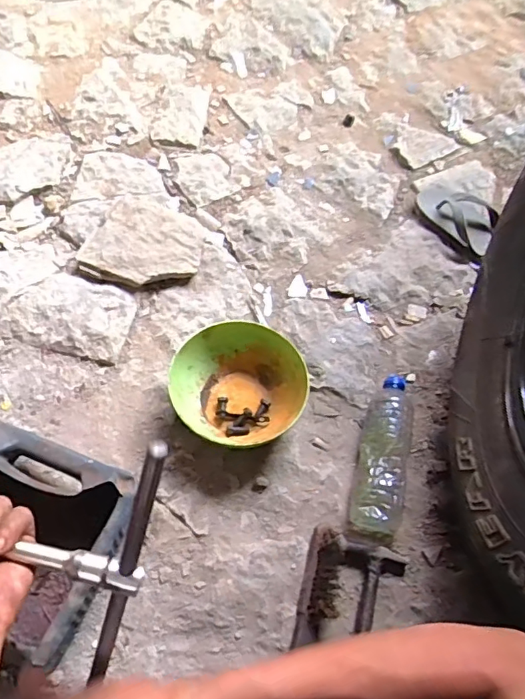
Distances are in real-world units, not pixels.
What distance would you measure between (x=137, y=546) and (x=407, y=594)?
1.405 feet

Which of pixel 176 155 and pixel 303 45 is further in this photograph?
pixel 303 45

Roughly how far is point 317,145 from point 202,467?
0.699 m

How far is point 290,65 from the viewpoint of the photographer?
1.199 meters

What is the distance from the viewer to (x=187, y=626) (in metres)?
0.619

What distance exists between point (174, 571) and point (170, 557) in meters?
0.019

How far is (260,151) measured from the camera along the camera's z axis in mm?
1067

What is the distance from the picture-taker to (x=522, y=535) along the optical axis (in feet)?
1.610

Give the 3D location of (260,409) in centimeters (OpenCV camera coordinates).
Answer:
(-0.4, 8.9, 77.3)

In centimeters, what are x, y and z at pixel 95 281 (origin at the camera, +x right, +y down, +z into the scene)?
(-27.2, -10.9, 84.8)

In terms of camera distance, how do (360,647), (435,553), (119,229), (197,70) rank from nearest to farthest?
1. (360,647)
2. (435,553)
3. (119,229)
4. (197,70)

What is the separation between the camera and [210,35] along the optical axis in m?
1.219

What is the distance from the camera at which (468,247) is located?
0.951m

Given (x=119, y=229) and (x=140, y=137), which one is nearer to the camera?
(x=119, y=229)

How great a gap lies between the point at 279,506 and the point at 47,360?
409mm

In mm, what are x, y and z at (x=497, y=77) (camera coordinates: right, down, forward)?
(525, -607, 1244)

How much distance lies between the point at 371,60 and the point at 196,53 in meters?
0.390

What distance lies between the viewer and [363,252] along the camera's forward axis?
0.956 meters

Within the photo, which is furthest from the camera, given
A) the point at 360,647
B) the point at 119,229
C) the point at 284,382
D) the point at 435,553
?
the point at 119,229

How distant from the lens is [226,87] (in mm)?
1146

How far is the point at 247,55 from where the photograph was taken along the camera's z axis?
119.8 cm

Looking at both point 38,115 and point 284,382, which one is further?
point 38,115

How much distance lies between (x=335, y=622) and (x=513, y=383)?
0.362m
